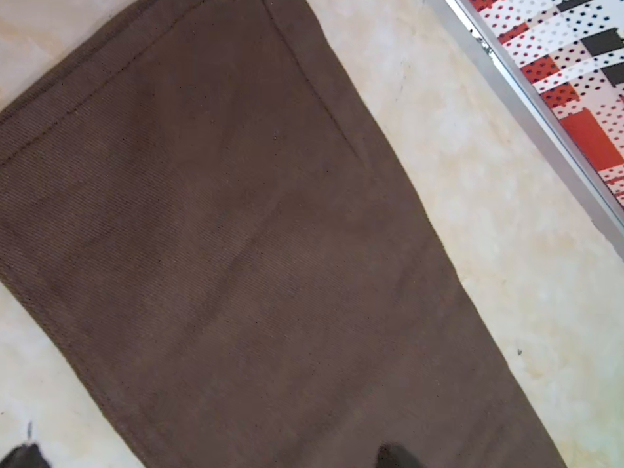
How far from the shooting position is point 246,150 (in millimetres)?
243

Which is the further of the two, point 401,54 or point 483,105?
point 483,105

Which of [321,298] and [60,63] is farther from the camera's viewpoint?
[321,298]

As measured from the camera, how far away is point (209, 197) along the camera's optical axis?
229mm

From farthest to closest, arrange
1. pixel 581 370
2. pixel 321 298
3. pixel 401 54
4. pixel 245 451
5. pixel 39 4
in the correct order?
1. pixel 581 370
2. pixel 401 54
3. pixel 321 298
4. pixel 245 451
5. pixel 39 4

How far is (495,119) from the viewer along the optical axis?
1.198ft

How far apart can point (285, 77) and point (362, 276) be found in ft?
0.402

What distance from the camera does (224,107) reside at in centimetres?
23.5

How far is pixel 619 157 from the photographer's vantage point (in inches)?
18.56

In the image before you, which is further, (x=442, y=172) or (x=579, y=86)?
(x=579, y=86)

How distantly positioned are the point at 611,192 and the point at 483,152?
21.2cm

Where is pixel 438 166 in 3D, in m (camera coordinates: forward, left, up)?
(0.330, -0.081, 0.043)

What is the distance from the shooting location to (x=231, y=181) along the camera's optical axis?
23.7 cm

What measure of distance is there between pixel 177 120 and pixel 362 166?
122 millimetres

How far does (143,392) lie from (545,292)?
31.7cm

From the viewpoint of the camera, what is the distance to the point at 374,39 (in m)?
0.300

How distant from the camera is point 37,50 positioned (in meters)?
0.179

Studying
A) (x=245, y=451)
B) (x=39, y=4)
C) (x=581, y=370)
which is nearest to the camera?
(x=39, y=4)

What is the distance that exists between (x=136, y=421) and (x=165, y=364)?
2.9cm

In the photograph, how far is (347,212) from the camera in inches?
11.15

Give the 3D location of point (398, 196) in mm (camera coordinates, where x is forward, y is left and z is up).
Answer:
(308, -52, 23)

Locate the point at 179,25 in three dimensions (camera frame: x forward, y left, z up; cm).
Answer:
(22.1, 7.0, 10.3)

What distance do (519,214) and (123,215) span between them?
0.979ft
